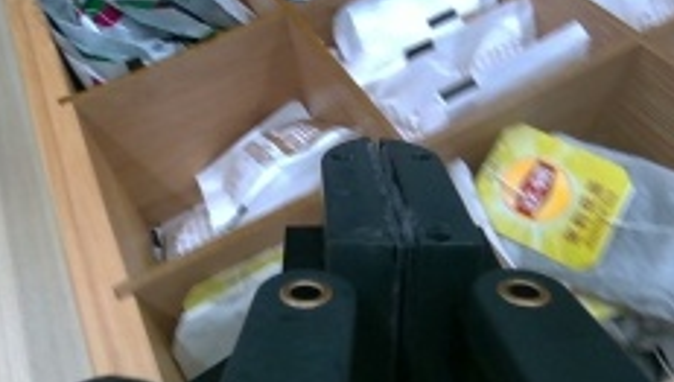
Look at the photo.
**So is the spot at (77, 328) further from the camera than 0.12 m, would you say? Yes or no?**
Yes

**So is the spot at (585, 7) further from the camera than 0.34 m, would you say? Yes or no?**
No

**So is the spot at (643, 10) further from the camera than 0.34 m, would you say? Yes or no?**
No

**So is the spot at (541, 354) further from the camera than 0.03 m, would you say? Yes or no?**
Yes

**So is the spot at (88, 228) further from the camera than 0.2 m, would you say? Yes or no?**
No

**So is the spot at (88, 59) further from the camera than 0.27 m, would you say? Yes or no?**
No

